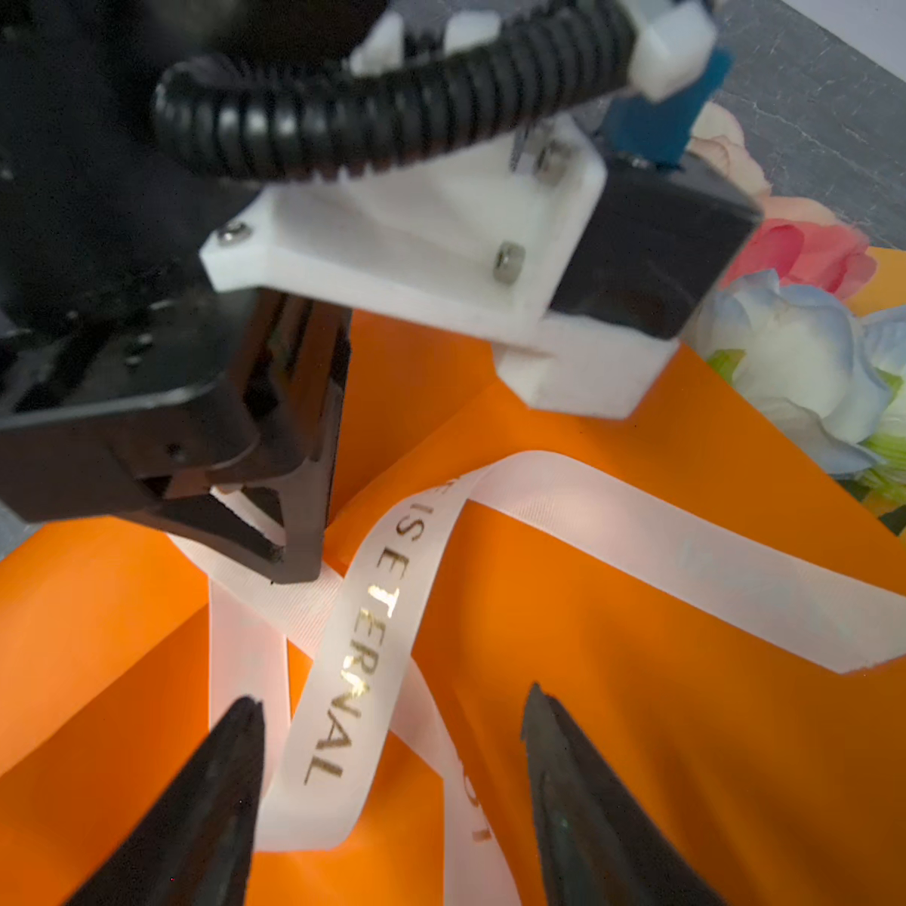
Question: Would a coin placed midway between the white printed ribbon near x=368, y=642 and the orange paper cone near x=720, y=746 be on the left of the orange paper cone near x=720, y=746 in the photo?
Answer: Yes.

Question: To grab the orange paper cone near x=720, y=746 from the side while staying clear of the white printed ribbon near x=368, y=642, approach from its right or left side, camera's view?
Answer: Right.

